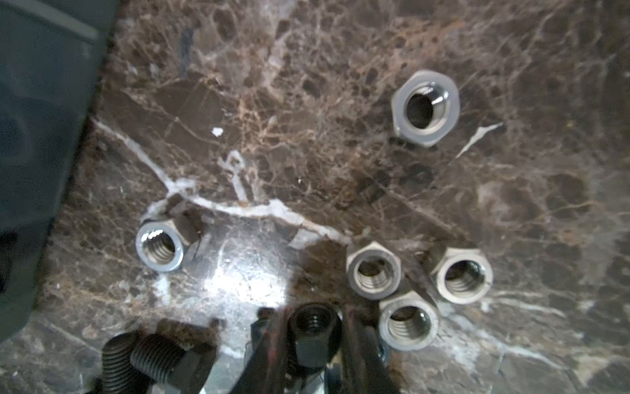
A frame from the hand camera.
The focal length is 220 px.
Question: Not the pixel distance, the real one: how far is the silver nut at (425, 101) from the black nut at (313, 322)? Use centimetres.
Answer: 9.2 cm.

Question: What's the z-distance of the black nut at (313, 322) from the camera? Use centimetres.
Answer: 9.3 cm.

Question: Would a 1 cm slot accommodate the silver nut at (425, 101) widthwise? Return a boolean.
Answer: False

